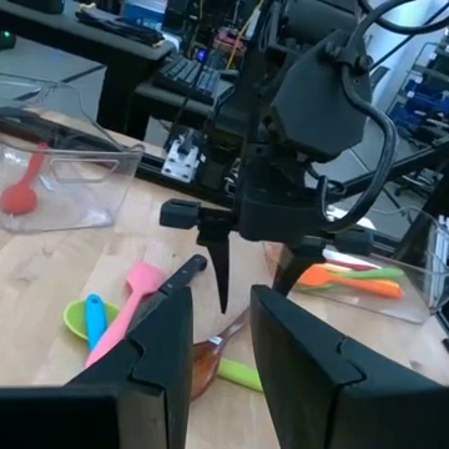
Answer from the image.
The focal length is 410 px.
- left/right distance from the fingertips to the red spoon at x=18, y=198
In centimetres, please. Tell me briefly.
- I'd say 18.2 centimetres to the left.
- How far must you still advance to be level with the red spoon at x=18, y=198, in centimetres? Tell me briefly.
- Approximately 31.3 centimetres.
- Must the end effector translate rightward to align with the pink spatula? Reply YES or NO.
- NO
- Along the direction of approach, how far does the pink spatula lie ahead of the tips, in centimetres? Tell me briefly.
- 30.0 centimetres in the pointing direction.
